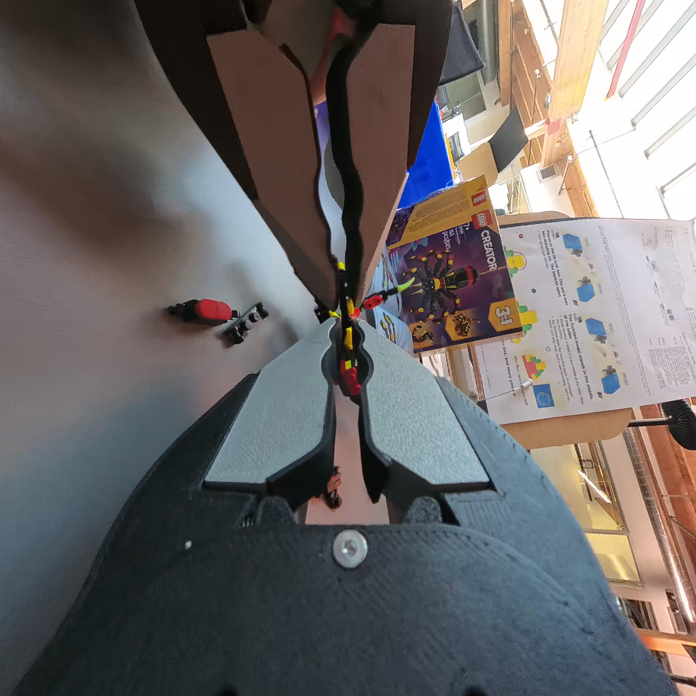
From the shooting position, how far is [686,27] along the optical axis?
438.7cm

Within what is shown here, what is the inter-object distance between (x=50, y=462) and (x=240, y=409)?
0.164 feet

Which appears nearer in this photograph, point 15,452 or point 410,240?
point 15,452

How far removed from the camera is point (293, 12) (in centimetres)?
9.9

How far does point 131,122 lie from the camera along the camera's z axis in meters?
0.12

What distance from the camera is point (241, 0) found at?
7.9cm

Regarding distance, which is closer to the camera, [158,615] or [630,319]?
[158,615]

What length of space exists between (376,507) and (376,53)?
264 millimetres

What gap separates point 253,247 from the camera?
16.6 centimetres

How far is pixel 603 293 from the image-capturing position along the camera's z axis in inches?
16.97

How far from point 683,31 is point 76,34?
324.39 inches

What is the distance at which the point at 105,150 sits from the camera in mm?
105

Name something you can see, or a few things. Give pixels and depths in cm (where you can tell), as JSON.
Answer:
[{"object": "chain", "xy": [348, 372]}, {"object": "box", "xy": [452, 278], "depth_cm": 35.9}]

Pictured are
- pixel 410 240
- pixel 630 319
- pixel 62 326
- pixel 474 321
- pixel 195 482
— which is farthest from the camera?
pixel 630 319

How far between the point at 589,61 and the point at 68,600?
25.551 ft

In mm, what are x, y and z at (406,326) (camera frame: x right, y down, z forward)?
(75, -27, 375)

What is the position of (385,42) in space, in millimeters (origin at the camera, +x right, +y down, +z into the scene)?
(12, -96, 92)

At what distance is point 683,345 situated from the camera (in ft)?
1.46
